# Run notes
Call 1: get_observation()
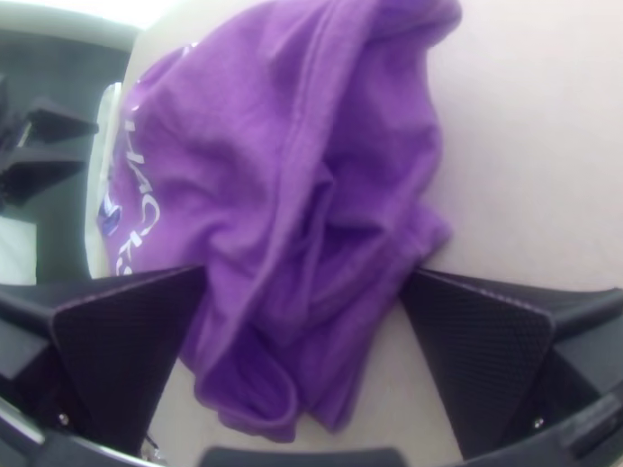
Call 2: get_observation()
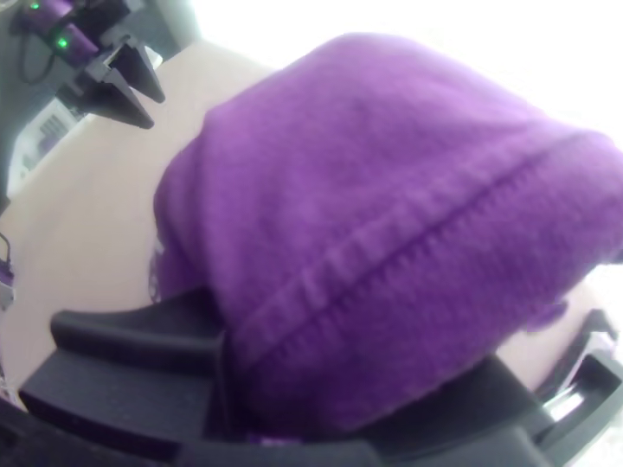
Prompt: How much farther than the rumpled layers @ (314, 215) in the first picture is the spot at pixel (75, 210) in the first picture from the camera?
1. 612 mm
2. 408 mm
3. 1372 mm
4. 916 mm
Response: 4

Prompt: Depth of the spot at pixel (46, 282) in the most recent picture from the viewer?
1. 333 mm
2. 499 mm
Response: 1

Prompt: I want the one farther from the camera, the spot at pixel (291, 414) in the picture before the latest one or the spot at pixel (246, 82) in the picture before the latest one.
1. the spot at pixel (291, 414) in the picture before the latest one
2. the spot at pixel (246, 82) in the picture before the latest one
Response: 1

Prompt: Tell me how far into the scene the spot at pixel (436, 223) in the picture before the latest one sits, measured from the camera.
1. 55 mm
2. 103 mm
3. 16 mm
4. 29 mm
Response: 2

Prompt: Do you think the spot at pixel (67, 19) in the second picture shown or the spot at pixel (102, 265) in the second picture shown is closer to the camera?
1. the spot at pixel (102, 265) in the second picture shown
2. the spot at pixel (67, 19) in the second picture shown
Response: 2

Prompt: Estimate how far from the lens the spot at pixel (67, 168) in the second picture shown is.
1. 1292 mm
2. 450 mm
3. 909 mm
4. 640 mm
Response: 2

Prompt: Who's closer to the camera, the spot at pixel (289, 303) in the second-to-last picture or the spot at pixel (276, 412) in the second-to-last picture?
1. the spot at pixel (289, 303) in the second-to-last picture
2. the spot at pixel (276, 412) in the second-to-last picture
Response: 1

